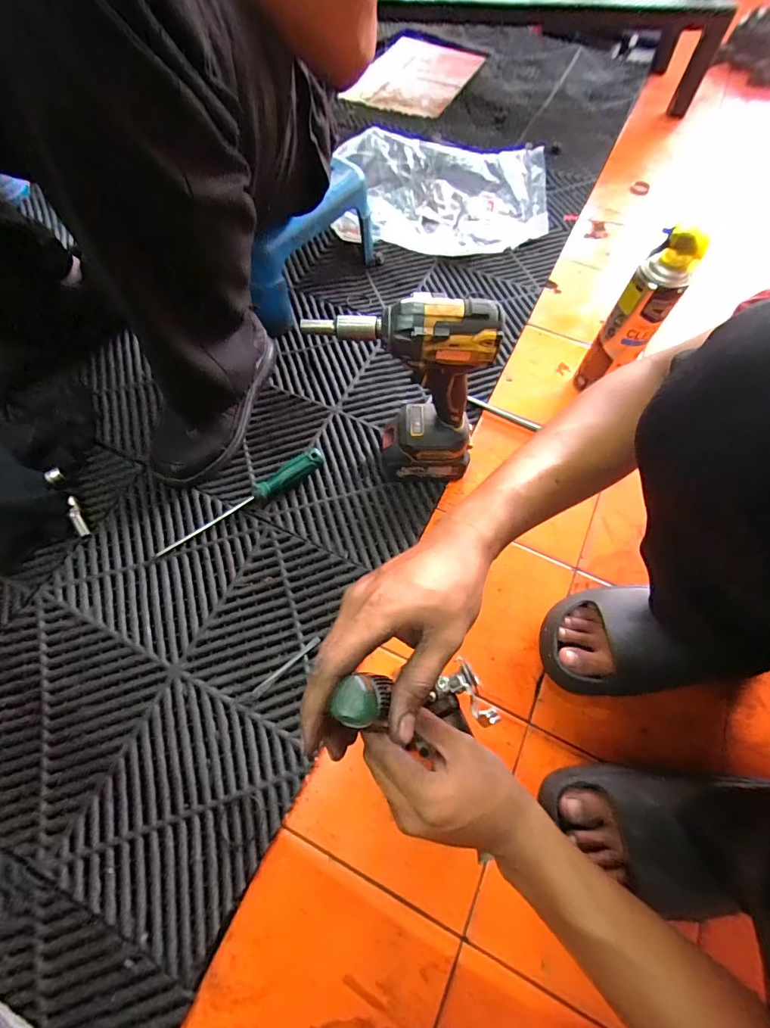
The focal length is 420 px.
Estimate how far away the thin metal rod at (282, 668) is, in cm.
48.8
